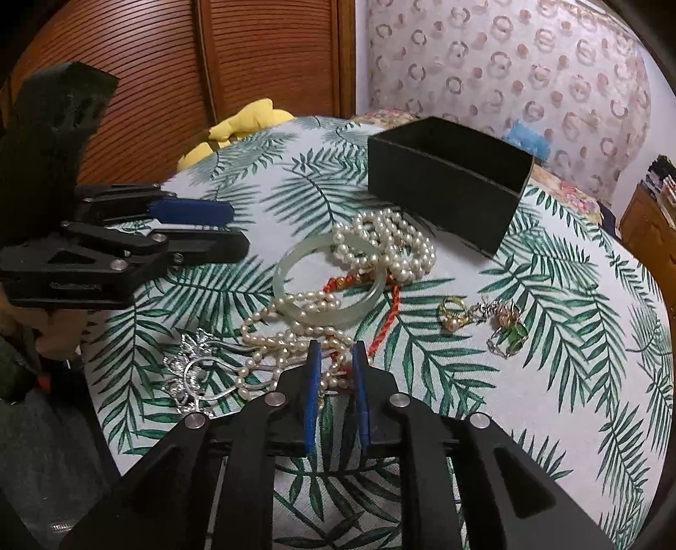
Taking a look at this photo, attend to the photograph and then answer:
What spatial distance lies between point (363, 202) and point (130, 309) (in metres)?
0.220

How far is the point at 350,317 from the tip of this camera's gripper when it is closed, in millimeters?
24

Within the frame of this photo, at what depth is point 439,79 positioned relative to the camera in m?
1.406

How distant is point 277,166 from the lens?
0.279m

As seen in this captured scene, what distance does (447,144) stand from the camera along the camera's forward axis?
24.6 centimetres

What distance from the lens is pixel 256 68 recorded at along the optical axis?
721 millimetres

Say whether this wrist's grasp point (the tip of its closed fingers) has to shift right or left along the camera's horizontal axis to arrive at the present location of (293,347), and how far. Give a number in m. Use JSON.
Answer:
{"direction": "left", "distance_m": 0.024}

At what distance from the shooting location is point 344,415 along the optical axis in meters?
0.116

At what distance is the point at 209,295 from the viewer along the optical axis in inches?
6.54

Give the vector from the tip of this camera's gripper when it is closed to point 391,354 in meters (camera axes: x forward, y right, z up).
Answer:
(0.006, 0.028, -0.001)

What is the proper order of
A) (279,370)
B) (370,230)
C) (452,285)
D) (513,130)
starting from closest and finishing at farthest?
(279,370) → (452,285) → (370,230) → (513,130)

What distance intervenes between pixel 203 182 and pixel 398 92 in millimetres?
2158

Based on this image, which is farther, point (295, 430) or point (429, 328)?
point (429, 328)

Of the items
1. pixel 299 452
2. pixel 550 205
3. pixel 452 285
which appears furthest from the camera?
pixel 550 205

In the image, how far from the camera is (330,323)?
0.466ft

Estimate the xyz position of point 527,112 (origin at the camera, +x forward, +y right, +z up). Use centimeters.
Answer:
(114.7, 135.3, 122.3)

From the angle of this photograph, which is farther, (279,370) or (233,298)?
(233,298)

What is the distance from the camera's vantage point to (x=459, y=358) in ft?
0.426

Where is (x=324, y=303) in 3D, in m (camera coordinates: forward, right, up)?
(0.149, -0.007, -0.010)

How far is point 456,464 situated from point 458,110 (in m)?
2.201

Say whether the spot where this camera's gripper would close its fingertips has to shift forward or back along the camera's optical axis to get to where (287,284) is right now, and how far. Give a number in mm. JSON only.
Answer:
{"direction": "forward", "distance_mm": 39}

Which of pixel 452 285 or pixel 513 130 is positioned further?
pixel 513 130

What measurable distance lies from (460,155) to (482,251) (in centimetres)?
13.9

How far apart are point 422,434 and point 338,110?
152.3 centimetres

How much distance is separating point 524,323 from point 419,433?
12.8 cm

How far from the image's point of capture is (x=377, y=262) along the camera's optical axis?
0.156m

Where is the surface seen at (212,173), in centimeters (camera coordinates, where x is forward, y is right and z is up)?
(29.0, -16.2, 14.6)
